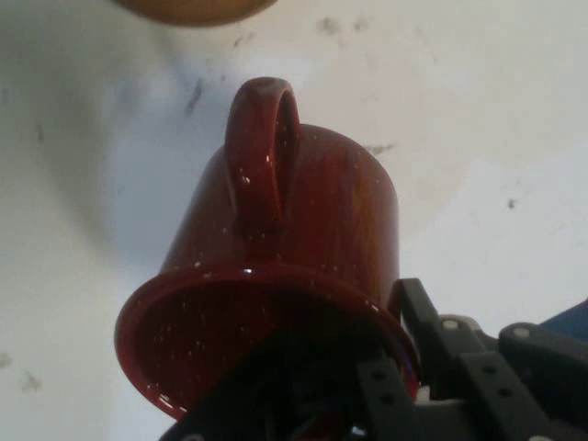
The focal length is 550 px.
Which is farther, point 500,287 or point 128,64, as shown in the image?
point 500,287

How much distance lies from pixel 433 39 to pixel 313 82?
0.084m

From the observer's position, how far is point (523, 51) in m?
0.372

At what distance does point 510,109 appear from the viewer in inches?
14.70

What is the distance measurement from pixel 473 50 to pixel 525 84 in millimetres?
44

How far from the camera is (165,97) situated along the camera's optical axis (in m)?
0.317

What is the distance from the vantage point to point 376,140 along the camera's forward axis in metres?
0.351

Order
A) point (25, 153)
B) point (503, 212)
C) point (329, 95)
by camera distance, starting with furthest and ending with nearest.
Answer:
point (503, 212), point (329, 95), point (25, 153)

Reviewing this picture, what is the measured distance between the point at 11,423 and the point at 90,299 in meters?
0.080

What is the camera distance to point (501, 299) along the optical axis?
384 millimetres

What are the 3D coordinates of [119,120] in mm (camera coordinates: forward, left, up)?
(311, 97, 55)

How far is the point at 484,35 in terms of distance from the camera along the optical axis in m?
0.364

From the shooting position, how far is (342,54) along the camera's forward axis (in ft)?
1.120

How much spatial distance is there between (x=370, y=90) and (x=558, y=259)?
180 millimetres

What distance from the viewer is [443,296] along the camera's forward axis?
37.2 cm

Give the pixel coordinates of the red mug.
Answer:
(303,239)

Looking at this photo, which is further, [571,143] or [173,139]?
[571,143]

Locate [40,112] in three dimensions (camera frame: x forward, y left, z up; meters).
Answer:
(0.301, 0.136, 0.058)
